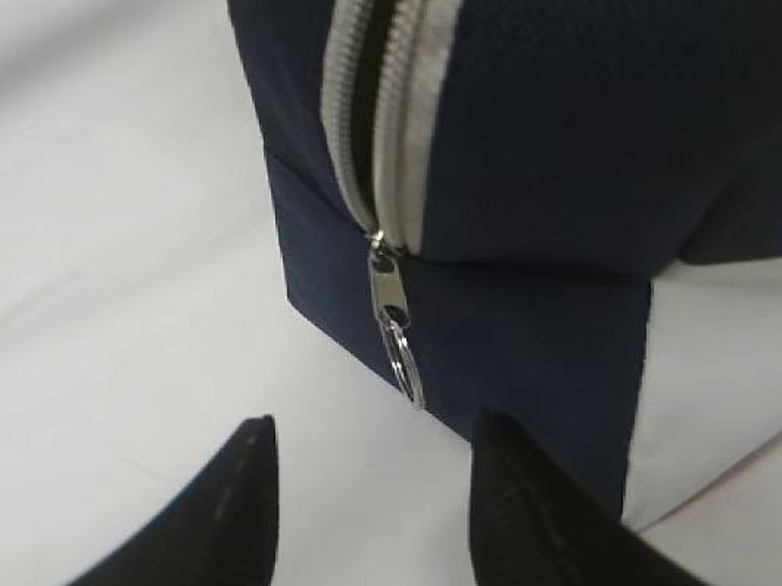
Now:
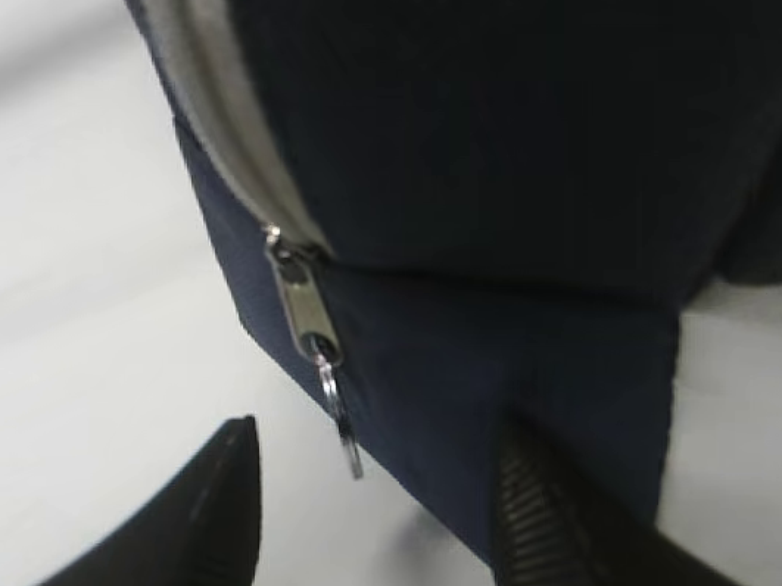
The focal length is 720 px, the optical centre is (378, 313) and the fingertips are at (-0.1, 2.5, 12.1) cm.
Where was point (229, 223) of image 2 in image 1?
[315, 225]
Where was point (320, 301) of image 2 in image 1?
[400, 284]
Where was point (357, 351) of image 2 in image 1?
[421, 318]
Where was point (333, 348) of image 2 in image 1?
[404, 316]
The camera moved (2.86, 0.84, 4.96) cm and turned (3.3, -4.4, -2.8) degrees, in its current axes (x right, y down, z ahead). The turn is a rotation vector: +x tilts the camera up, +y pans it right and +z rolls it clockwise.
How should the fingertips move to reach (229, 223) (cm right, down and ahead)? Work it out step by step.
Same point in image 1: (315, 225)
Lens distortion: small
With the camera's turn undone = (315, 225) rotated by (-3.3, 4.4, 2.8) degrees = (374, 265)
Disparity in x = 374 − 229 = 145 px
Pixels from centre = 374 − 378 = -4 px
Depth = (focal length × move right − pixels from centre × move ahead) / disparity = (720 × 2.86 − (-4) × 4.96) / 145 = (2059.2 − (-19.84)) / 145 = 2079.04 / 145 = 14.3 cm
Right of the camera = (x − centre x) × depth / focal length = (229 − 378) × 14.3 / 720 = -3.0 cm
Down from the camera = (y − centre y) × depth / focal length = (223 − 313) × 14.3 / 720 = -1.8 cm
From the fingertips = (right, down, depth) − fingertips = (-3.0, -1.8, 14.3) − (-0.1, 2.5, 12.1) = (-2.9, -4.3, 2.2) cm
Between the fingers? no
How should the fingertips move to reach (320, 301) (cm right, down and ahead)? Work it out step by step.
Same point in image 1: (400, 284)
Lens distortion: small
With the camera's turn undone = (400, 284) rotated by (-3.3, 4.4, 2.8) degrees = (456, 328)
Disparity in x = 456 − 320 = 136 px
Pixels from centre = 456 − 378 = 78 px
Depth = (focal length × move right − pixels from centre × move ahead) / disparity = (720 × 2.86 − 78 × 4.96) / 136 = (2059.2 − 386.88) / 136 = 1672.32 / 136 = 12.3 cm
Right of the camera = (x − centre x) × depth / focal length = (320 − 378) × 12.3 / 720 = -1.0 cm
Down from the camera = (y − centre y) × depth / focal length = (301 − 313) × 12.3 / 720 = -0.2 cm
From the fingertips = (right, down, depth) − fingertips = (-1.0, -0.2, 12.3) − (-0.1, 2.5, 12.1) = (-0.9, -2.7, 0.2) cm
Between the fingers? no
